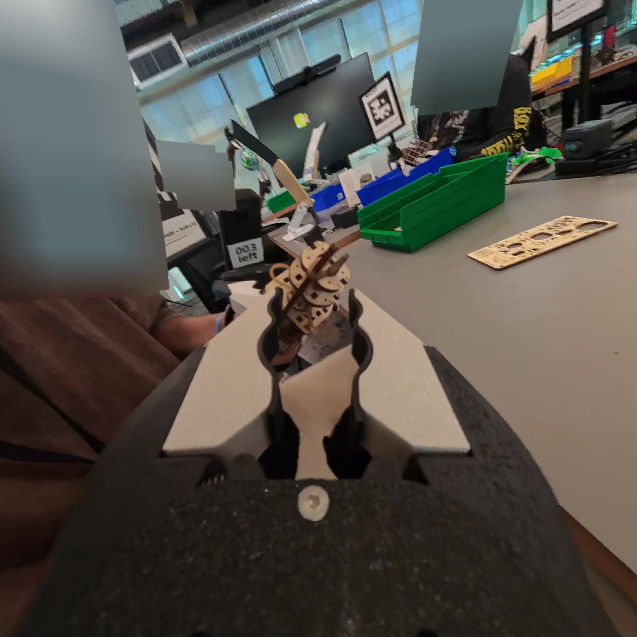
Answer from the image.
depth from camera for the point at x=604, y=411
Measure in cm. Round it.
Approx. 20 cm.
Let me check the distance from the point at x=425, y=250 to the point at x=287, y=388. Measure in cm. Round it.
Approx. 42 cm.
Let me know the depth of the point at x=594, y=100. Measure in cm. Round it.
Approx. 214 cm.
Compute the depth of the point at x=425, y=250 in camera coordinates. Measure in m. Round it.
Approx. 0.58 m.
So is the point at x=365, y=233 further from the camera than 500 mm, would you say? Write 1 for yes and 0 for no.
1
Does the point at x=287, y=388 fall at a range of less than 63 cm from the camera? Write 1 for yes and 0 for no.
1
